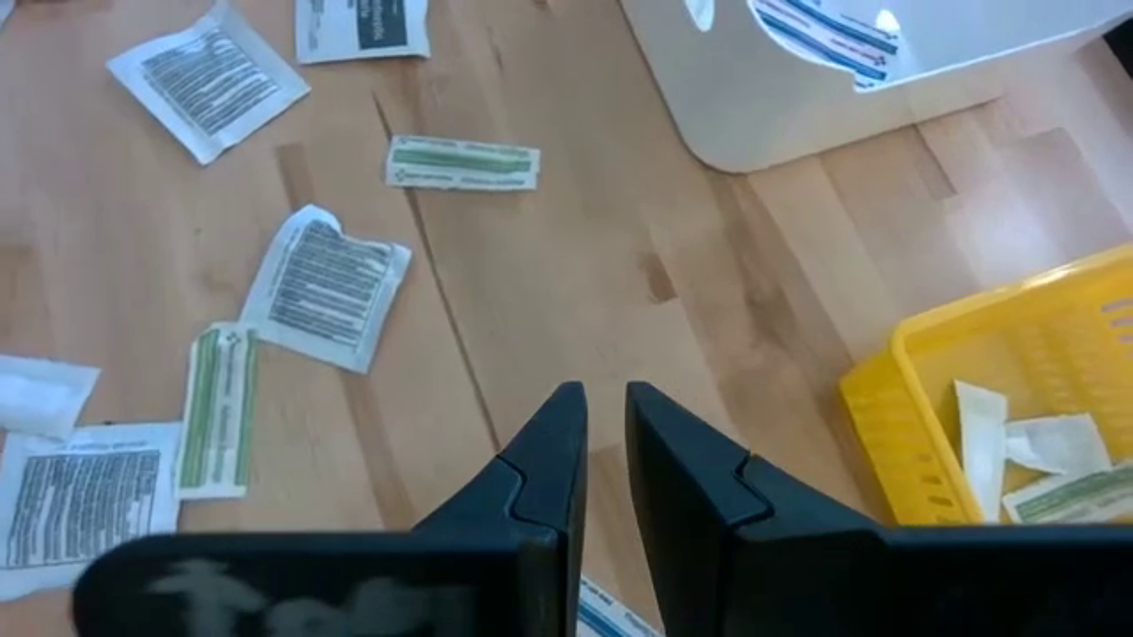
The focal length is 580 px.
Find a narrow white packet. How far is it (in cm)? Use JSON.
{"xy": [45, 386], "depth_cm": 19.5}
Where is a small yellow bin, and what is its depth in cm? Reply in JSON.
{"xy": [1032, 338], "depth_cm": 24.0}
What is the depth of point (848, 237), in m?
0.247
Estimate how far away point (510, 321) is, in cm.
22.0
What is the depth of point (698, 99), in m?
0.222
